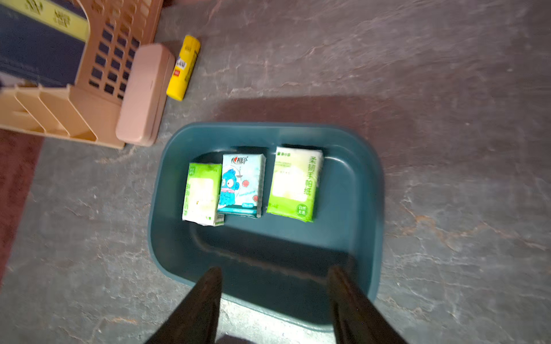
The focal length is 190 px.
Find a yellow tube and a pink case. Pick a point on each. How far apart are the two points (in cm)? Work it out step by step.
Yellow tube: pixel (186, 60), depth: about 31.4 cm
Pink case: pixel (144, 101), depth: about 31.8 cm
Difference across the image: about 9.4 cm
Depth difference = 31.8 - 31.4 = 0.4 cm
Total distance = sqrt(difference across the image^2 + depth difference^2) = sqrt(9.4^2 + 0.4^2) = 9.4 cm
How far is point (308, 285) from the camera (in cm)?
21.2
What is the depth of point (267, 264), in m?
0.237
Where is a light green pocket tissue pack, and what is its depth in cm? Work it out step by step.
Location: (297, 167)
Opposite edges: (272, 179), (317, 186)
Apparent size = sqrt((317 - 272)^2 + (186 - 179)^2) = 46 px
Physical size: about 5.1 cm
Depth = focal length * physical size / apparent size = 190 * 5.1 / 46 = 21.1 cm
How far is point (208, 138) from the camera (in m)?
0.258
